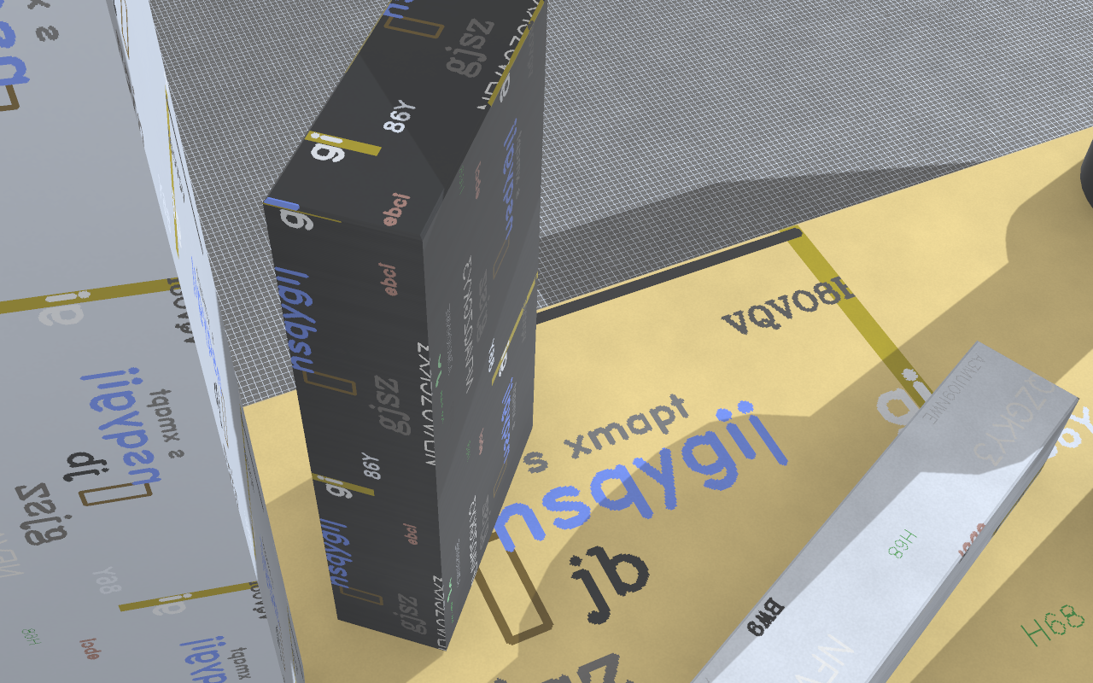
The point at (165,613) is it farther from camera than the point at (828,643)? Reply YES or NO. NO
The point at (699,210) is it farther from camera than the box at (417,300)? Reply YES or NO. YES
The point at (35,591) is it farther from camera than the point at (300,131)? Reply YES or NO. NO
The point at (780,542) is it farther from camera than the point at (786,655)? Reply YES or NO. YES
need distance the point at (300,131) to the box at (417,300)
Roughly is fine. About 163 cm
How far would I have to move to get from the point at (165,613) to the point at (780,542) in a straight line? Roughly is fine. About 23 cm
